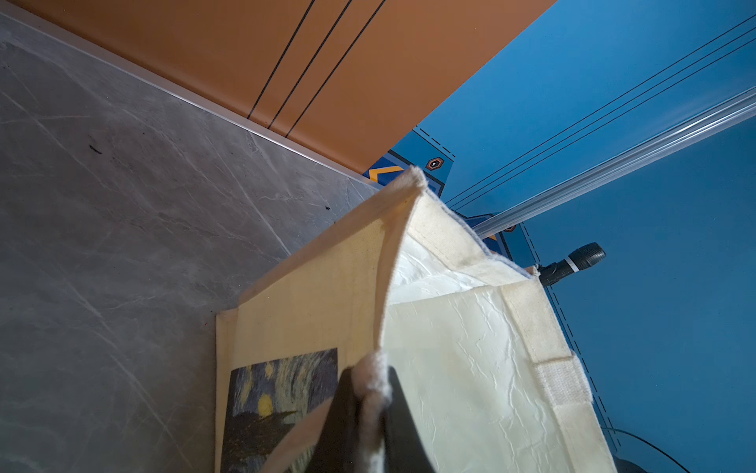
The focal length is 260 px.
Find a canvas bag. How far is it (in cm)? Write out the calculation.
Location: (502, 391)
Edges: (217, 320), (556, 320)
Size in the image = 556 - 217 = 339 px
Physical size ≈ 34.7 cm
Distance = focal length * physical size / size in the image = 260 * 34.7 / 339 = 26.6 cm
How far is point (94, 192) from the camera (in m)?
0.266
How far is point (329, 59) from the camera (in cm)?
41.6
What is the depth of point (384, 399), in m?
0.076
